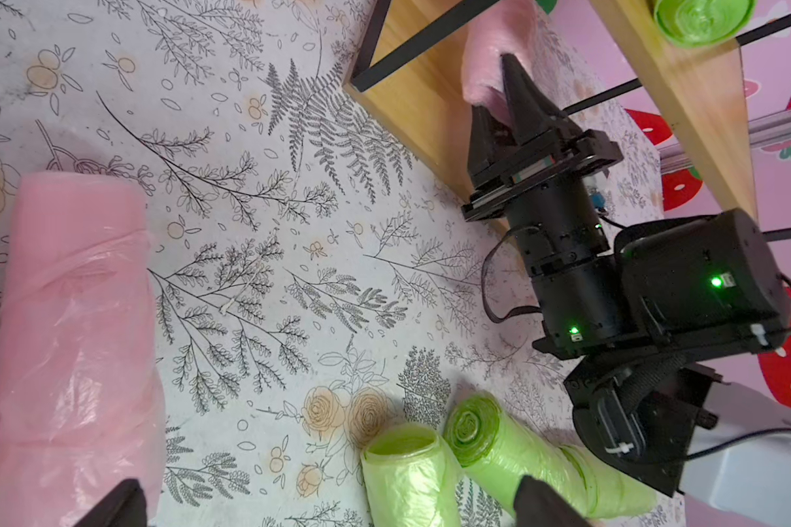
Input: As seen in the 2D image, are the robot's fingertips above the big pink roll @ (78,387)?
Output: No.
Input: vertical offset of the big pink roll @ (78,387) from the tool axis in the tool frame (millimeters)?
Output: In the gripper frame, the vertical correction needed to align with the big pink roll @ (78,387) is 30 mm down.
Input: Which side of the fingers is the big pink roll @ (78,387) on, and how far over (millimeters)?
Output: My estimate is 98 mm to the left.
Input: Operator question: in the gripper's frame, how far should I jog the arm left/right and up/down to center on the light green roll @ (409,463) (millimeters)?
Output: It's 42 mm to the right and 140 mm down in the gripper's frame.
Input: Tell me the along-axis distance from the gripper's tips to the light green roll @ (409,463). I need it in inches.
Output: About 4.6 in, forward only.
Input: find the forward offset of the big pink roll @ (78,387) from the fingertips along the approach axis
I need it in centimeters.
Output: Close to 6.2 cm.
